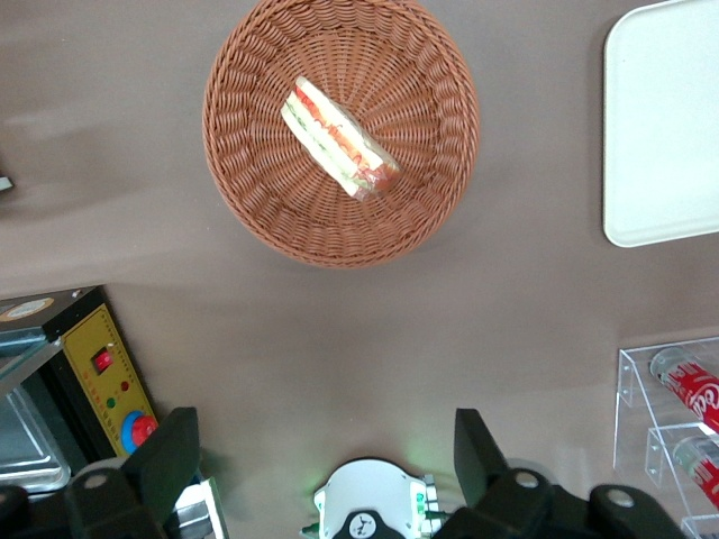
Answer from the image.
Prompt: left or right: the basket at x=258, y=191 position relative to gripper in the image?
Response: left

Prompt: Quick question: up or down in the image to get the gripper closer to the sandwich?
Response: up

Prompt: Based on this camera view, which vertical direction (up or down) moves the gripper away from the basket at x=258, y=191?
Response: down

